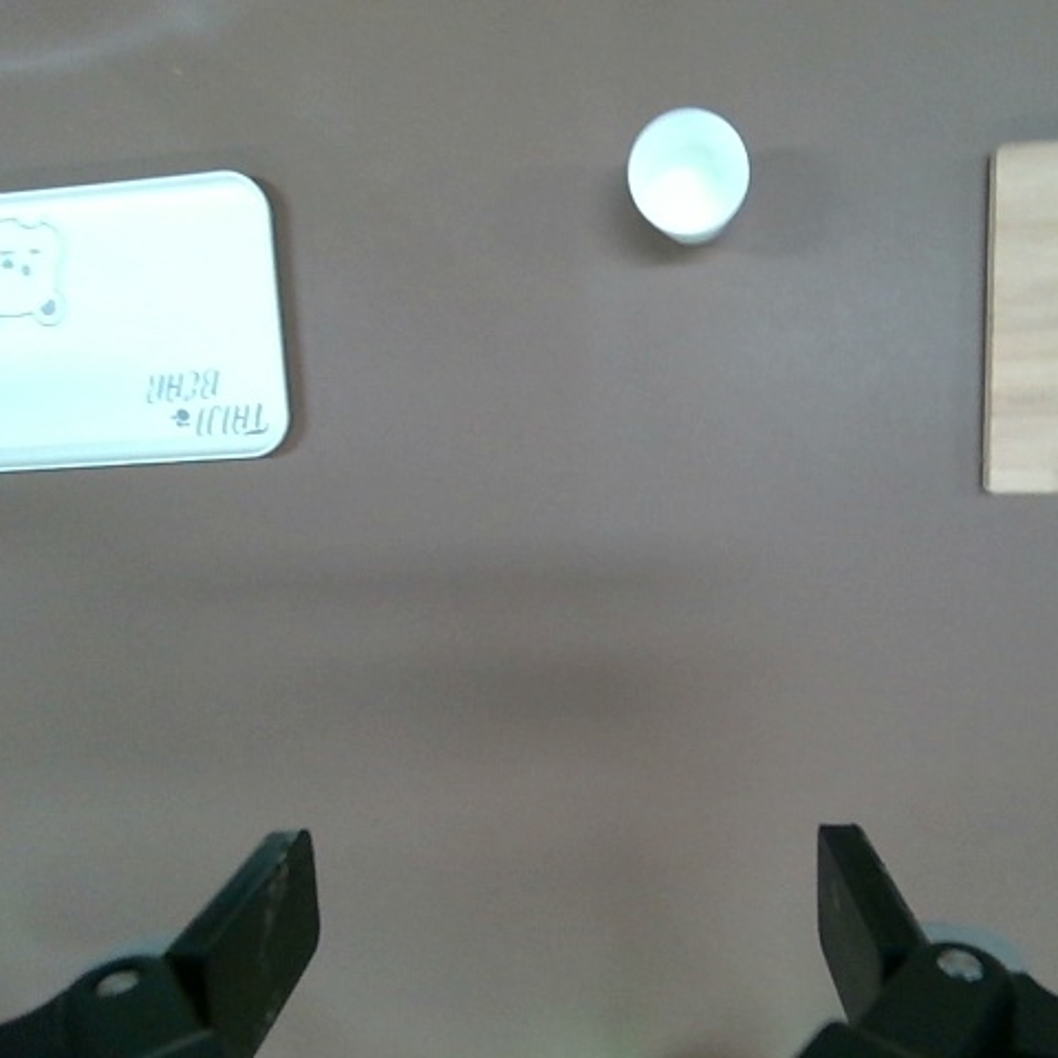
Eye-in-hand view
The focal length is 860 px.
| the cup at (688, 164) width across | 7.7 centimetres |
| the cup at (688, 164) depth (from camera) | 56.2 centimetres |
